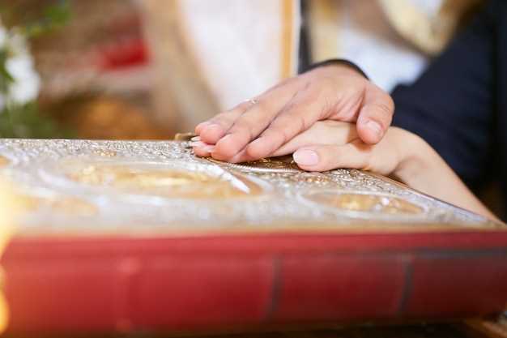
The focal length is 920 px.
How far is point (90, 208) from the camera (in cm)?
52.3
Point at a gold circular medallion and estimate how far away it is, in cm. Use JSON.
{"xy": [161, 181], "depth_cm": 58.1}
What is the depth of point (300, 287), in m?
0.517
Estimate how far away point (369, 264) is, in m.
0.525
